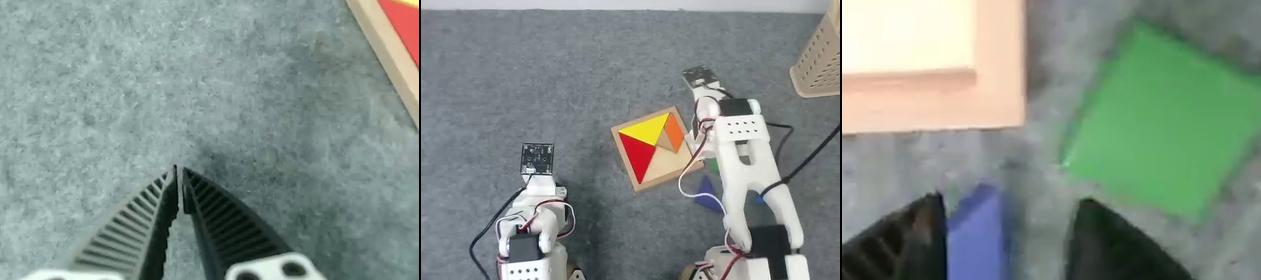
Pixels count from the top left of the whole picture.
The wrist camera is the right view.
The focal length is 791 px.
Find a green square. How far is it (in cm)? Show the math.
Pixel: (1165, 116)
Edge pixels: (1089, 90), (1239, 162)
Span in pixels = √((1239 − 1089)² + (162 − 90)²) = 166 px
True span ≈ 3.6 cm
Depth = focal length × true span ÷ span in pixels = 791 × 3.6 ÷ 166 = 17.2 cm
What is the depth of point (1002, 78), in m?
0.16
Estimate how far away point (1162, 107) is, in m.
0.17
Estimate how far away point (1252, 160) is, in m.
0.18
